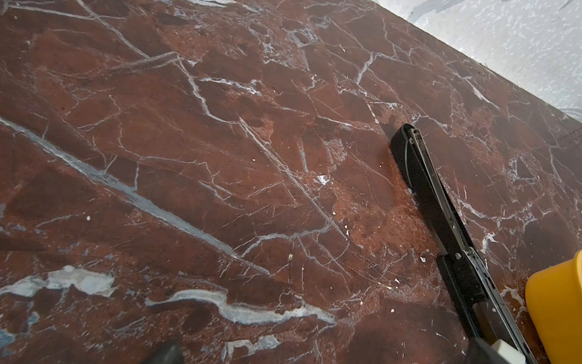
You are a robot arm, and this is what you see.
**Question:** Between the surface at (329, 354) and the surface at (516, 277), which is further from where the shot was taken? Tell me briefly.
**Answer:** The surface at (516, 277), by depth.

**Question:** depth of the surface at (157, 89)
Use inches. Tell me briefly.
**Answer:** 9.9 inches or so.

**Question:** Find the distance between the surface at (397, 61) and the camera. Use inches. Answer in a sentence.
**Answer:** It's about 16.5 inches away.

